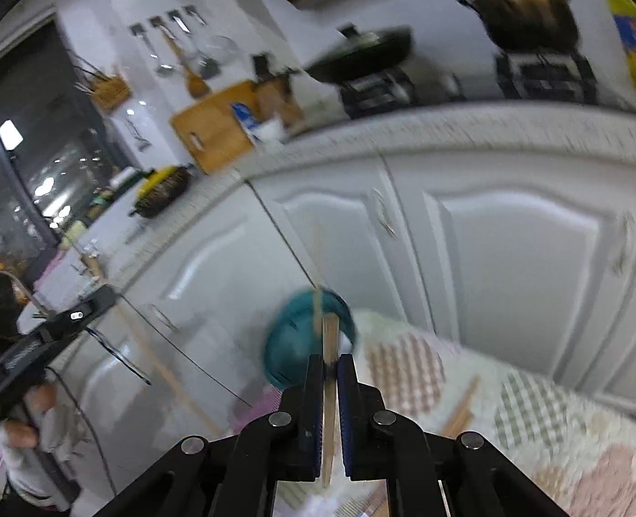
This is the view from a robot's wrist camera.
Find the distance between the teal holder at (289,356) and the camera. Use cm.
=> 34.3
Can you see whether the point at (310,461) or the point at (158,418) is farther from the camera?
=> point at (158,418)
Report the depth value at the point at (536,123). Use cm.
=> 22.6
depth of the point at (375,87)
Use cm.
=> 63.7
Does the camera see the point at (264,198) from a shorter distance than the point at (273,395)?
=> no
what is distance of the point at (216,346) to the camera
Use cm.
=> 76.0
